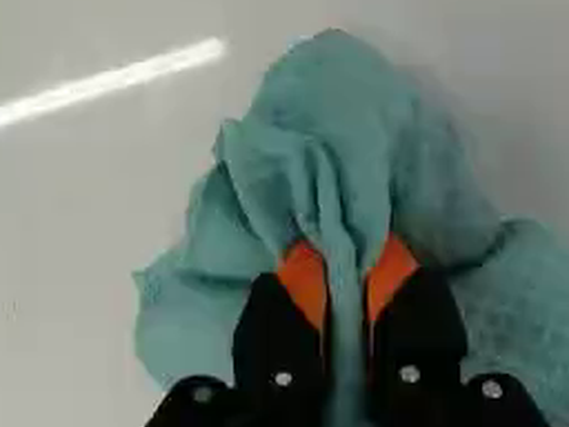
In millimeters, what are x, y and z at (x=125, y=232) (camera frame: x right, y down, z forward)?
(-89, 10, 316)

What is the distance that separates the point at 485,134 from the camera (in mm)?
241

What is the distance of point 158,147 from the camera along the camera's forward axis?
0.306 m

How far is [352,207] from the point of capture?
0.145m

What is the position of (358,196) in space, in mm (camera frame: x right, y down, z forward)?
(21, -5, 146)

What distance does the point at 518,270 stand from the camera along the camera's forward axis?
6.34 inches

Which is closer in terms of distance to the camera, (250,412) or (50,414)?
(250,412)

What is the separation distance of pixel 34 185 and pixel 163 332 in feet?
0.657

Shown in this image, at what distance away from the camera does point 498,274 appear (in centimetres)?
16.1

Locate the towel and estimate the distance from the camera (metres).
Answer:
[358,110], 0.156 metres

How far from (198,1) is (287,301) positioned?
0.218 metres

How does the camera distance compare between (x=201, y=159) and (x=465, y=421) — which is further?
(x=201, y=159)

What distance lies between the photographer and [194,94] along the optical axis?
0.974ft

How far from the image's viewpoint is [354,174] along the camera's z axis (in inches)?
5.81

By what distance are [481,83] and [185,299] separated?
166 millimetres

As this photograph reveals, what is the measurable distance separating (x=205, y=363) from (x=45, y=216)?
204mm

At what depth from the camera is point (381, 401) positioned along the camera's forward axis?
0.130 meters

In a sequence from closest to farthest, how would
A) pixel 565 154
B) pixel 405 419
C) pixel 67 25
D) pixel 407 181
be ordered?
1. pixel 405 419
2. pixel 407 181
3. pixel 565 154
4. pixel 67 25
